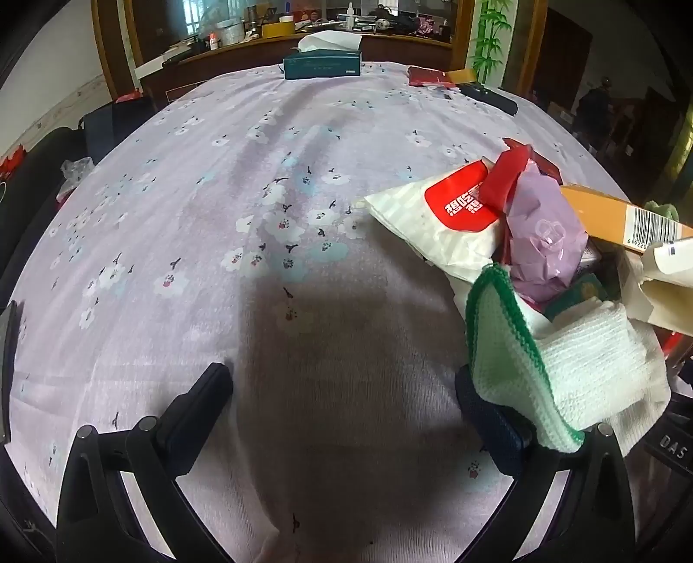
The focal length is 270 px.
What depth would a depth sensor at the camera report for the spot at [329, 472]? Use mm.

89 millimeters

Now determine: the spot at [218, 252] or the spot at [377, 369], which is farther from the camera?

The spot at [218, 252]

Between the spot at [163, 286] and the spot at [478, 254], which is further from where the shot was taken?

The spot at [163, 286]

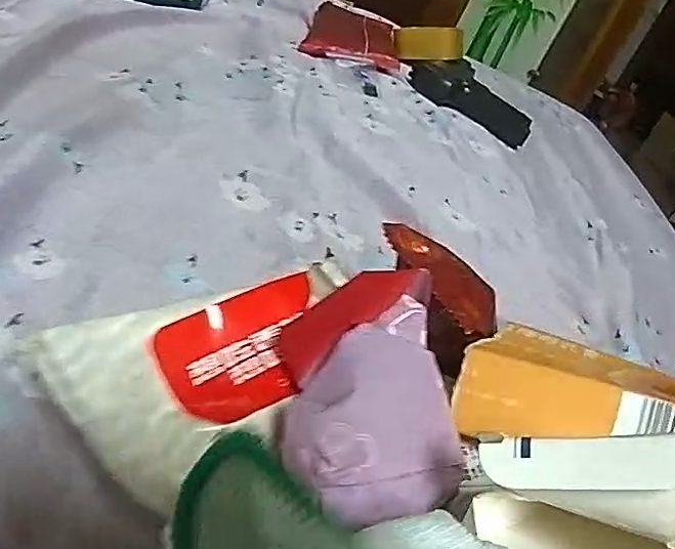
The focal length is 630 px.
What depth would a depth sensor at the camera report for the spot at [149, 159]? Use mm.

299 millimeters

Now determine: the spot at [227, 312] or the spot at [331, 428], which is farther from the camera?

The spot at [227, 312]

Between the spot at [265, 140] and the spot at [218, 346], which is further from where the shot was taken?

The spot at [265, 140]

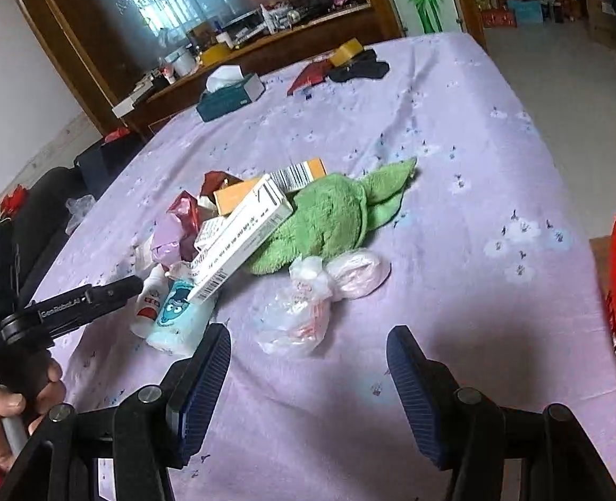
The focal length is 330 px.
What depth would a depth sensor at the camera report for the spot at [321, 374]? Use mm.

195 millimeters

Now determine: the spot at [456, 33] or the spot at [520, 133], which is farther from the camera?

The spot at [456, 33]

Between the spot at [347, 488] and the spot at [171, 67], which is further from where the shot was taken?

The spot at [171, 67]

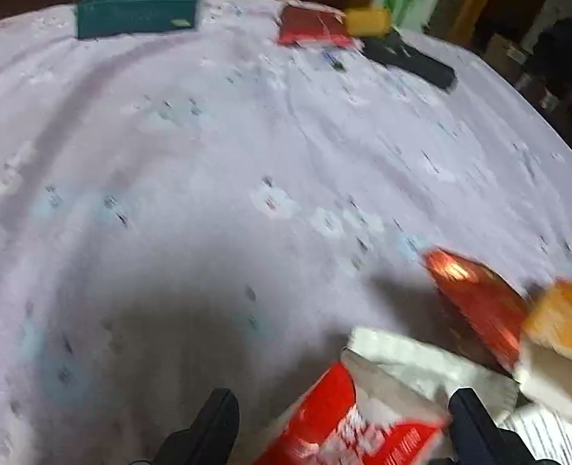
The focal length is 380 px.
What depth would a depth sensor at the camera report for the spot at [139, 204]? Use mm.

188 millimeters

Now determine: the spot at [178, 252] or the spot at [488, 151], which is farther from the camera?

The spot at [488, 151]

Between the spot at [210, 431] and the spot at [383, 249], which is further from where the shot was taken?

The spot at [383, 249]

